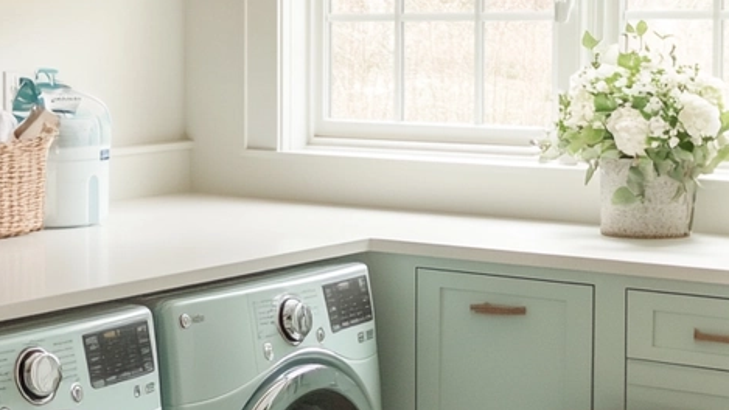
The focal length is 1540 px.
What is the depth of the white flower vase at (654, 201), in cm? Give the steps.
Edges: (599, 199), (694, 199)
Physical span: about 19.2 cm
Apparent span = 694 - 599 = 95 px
Depth = focal length * physical span / apparent span = 1540 * 19.2 / 95 = 311.2 cm
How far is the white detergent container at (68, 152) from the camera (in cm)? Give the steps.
Edges: (46, 69), (92, 226)
Physical span: about 34.5 cm
Apparent span = sqrt((92 - 46)^2 + (226 - 69)^2) = 164 px
Depth = focal length * physical span / apparent span = 1540 * 34.5 / 164 = 324.0 cm
